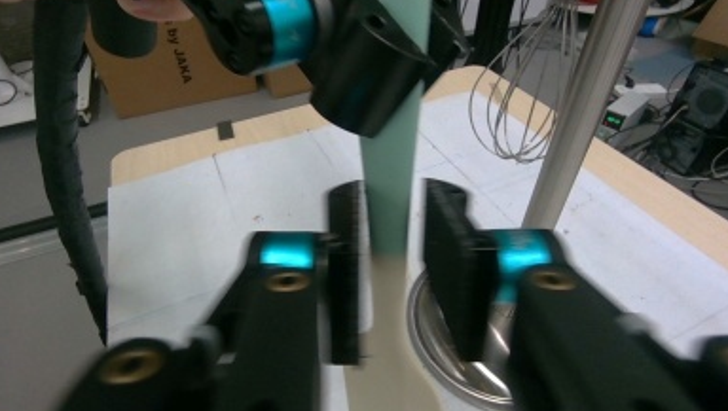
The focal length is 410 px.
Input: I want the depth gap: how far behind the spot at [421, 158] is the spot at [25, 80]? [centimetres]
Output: The spot at [25, 80] is farther from the camera than the spot at [421, 158] by 130.8 cm.
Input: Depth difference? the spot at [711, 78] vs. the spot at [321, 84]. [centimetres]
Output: The depth of the spot at [711, 78] exceeds that of the spot at [321, 84] by 118.8 cm.
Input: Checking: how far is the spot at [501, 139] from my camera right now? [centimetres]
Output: The spot at [501, 139] has a depth from the camera of 52.0 cm.
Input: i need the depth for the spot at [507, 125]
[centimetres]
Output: The spot at [507, 125] sits 54.3 cm from the camera.
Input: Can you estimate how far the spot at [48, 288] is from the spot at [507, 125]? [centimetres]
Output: Measured in 3D, the distance from the spot at [507, 125] to the spot at [48, 288] is 122.3 cm.
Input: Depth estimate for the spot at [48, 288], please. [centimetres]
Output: The z-distance from the camera to the spot at [48, 288] is 108.7 cm.
